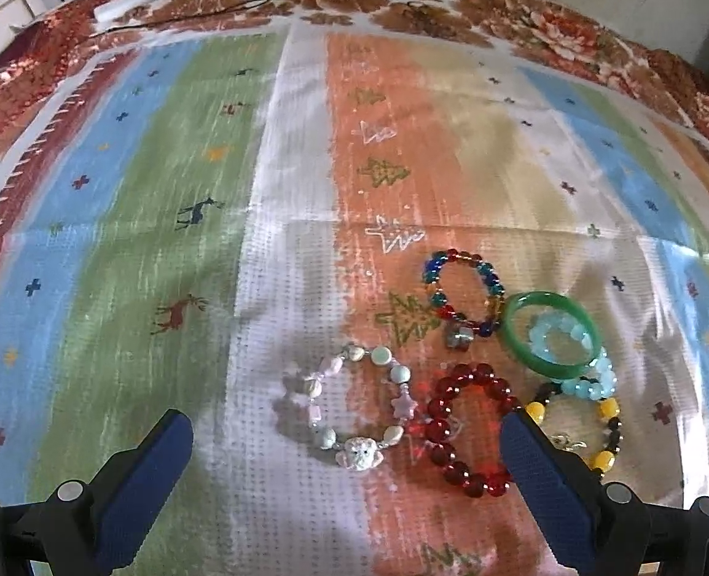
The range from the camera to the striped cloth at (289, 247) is 246 mm.
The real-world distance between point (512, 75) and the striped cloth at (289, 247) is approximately 475 mm.
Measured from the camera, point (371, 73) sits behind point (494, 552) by 255 mm.
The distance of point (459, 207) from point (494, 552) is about 243 mm.
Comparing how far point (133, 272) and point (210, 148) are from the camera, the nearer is point (133, 272).
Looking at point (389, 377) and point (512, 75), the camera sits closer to point (389, 377).
